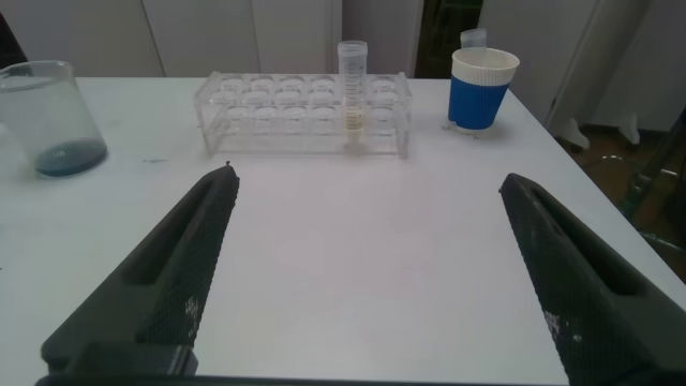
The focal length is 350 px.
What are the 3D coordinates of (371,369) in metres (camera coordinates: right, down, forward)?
(0.020, 0.113, 0.229)

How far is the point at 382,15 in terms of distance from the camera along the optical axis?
116.0cm

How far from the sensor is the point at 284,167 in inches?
15.61

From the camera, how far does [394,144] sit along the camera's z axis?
427 millimetres

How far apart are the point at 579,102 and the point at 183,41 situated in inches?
69.42

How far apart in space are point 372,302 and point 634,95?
210.9 cm

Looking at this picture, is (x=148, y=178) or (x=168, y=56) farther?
(x=168, y=56)

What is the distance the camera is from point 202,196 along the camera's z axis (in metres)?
0.105

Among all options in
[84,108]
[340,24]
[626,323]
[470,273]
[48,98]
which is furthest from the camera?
[340,24]

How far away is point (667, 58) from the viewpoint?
1.578m

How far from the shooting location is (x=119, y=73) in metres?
1.331

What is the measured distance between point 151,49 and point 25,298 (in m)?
1.356

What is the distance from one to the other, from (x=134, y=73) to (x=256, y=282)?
1.427m

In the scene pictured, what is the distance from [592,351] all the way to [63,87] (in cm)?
45.0

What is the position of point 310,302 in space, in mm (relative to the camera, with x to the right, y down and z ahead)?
(-23, 81, 266)

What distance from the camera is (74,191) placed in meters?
0.367

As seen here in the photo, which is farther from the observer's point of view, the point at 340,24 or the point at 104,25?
the point at 104,25

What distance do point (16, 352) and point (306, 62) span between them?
1.077m

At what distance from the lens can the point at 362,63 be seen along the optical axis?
0.365 m

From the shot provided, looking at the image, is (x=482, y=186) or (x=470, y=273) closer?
(x=470, y=273)

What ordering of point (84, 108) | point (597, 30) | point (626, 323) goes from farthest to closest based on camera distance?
point (597, 30), point (84, 108), point (626, 323)

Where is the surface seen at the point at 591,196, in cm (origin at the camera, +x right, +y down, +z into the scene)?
(26.1, -0.1, 36.0)

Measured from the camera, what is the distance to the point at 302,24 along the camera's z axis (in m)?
1.085
